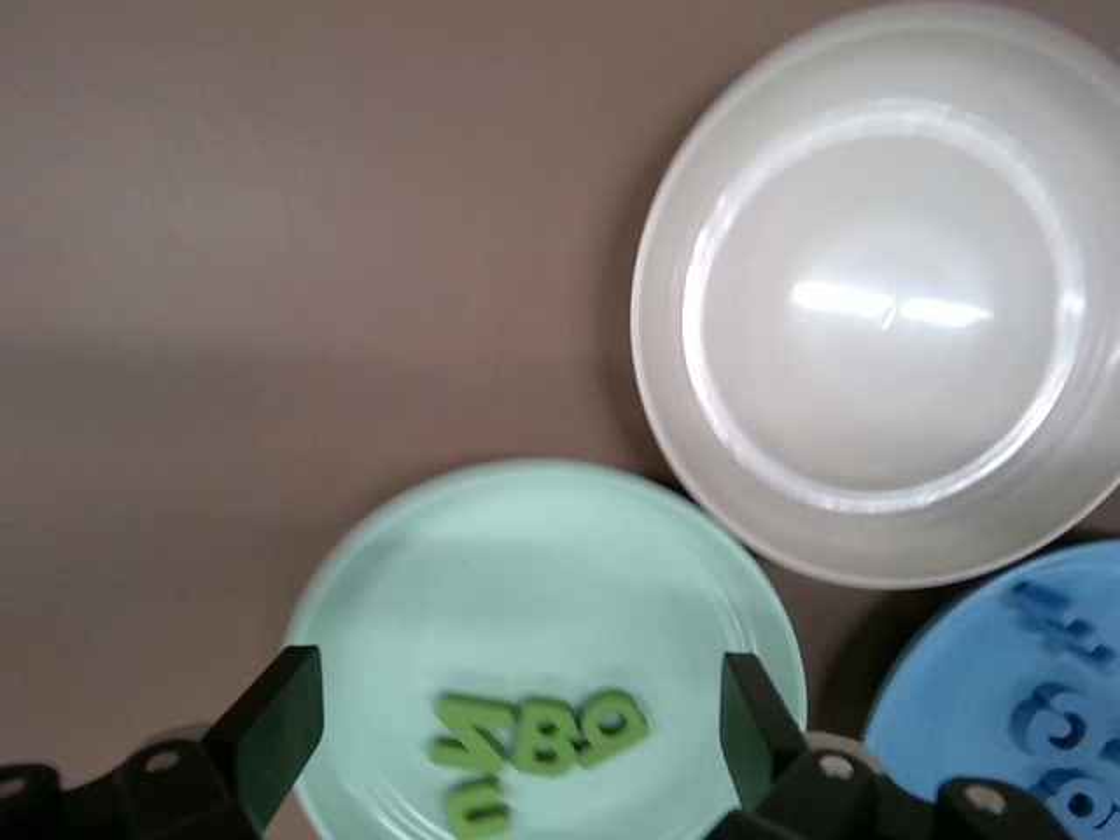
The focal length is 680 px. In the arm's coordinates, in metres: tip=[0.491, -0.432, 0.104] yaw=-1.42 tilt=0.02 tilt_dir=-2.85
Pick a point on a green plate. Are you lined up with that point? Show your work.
Green plate: at (531, 590)
Spot straight below the gripper: (538, 557)
Gap right in the picture ~ -0.003 m
Gap up in the picture ~ -0.014 m
Picture right, in the arm's axes = (cos(yaw), sin(yaw)) = (cos(-1.42), sin(-1.42)) = (0.150, -0.989)
Picture up, in the arm's axes = (-sin(yaw), cos(yaw)) = (0.989, 0.150)
Move = gap right * picture right + gap up * picture up = -0.003 * (0.150, -0.989) + (-0.014) * (0.989, 0.150) = (-0.014, 0.001) m
Target = tip + move = (0.491, -0.432) + (-0.014, 0.001) = (0.477, -0.431) m
Distance to move = sqrt((-0.014)**2 + 0.001**2) = 0.014 m
Lined up (within 0.02 m)? 0.014 < 0.02, so yes
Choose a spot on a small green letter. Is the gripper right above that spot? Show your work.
Small green letter: at (613, 721)
Spot straight below the gripper: (538, 557)
Gap right in the picture ~ 0.029 m
Gap up in the picture ~ -0.070 m
Picture right, in the arm's axes = (cos(yaw), sin(yaw)) = (cos(-1.42), sin(-1.42)) = (0.150, -0.989)
Picture up, in the arm's axes = (-sin(yaw), cos(yaw)) = (0.989, 0.150)
Move = gap right * picture right + gap up * picture up = 0.029 * (0.150, -0.989) + (-0.070) * (0.989, 0.150) = (-0.065, -0.039) m
Target = tip + move = (0.491, -0.432) + (-0.065, -0.039) = (0.426, -0.471) m
Distance to move = sqrt((-0.065)**2 + (-0.039)**2) = 0.076 m
Lined up (within 0.02 m)? 0.076 >= 0.02, so no
